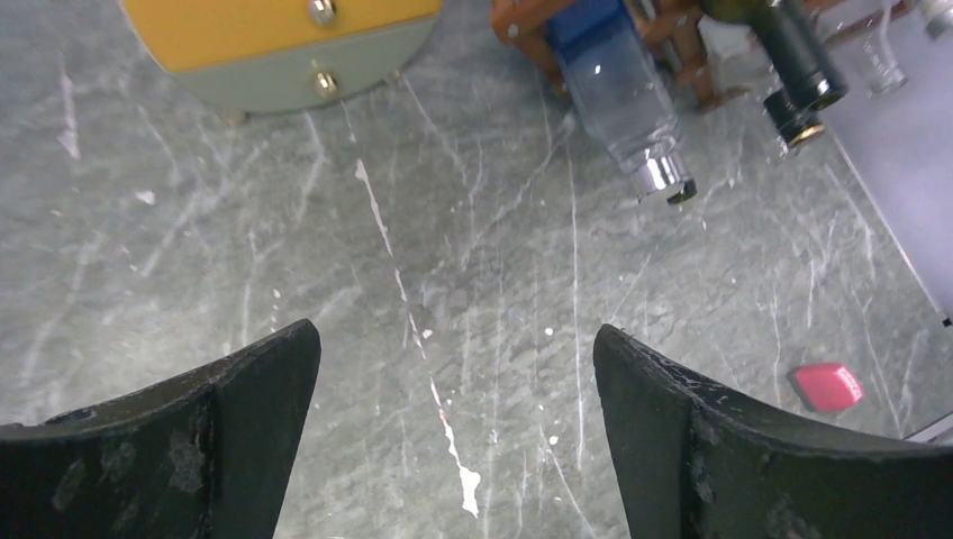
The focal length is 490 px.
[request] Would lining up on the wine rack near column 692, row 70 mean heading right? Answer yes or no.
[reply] yes
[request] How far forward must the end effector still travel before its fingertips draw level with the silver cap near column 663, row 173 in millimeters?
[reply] 189 millimeters
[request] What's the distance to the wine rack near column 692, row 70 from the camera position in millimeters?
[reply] 464 millimeters
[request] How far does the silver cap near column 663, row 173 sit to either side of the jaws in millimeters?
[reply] 136 millimeters to the right
